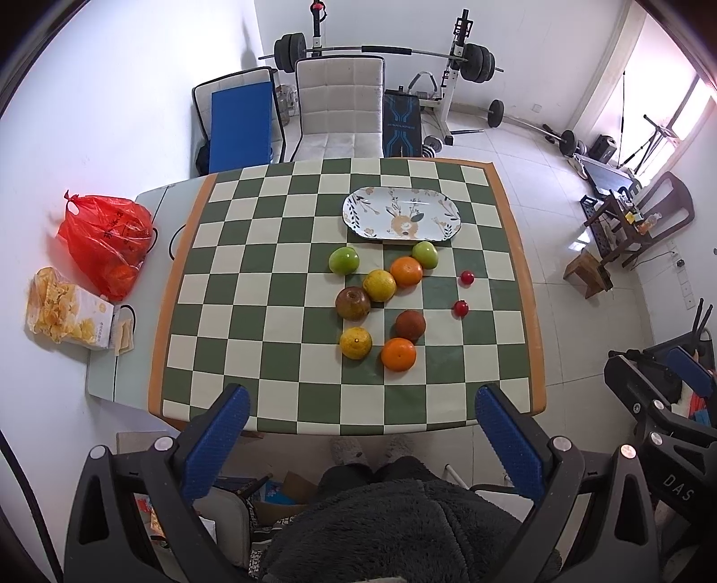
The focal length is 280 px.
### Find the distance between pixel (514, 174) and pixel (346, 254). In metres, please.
Around 1.921 m

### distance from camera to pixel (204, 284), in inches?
Around 21.9 in

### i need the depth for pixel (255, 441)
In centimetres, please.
Around 106.3 cm

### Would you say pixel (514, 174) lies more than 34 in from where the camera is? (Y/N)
Y

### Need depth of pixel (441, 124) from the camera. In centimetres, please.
Around 183.9 cm

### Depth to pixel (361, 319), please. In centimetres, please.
Around 53.4 cm

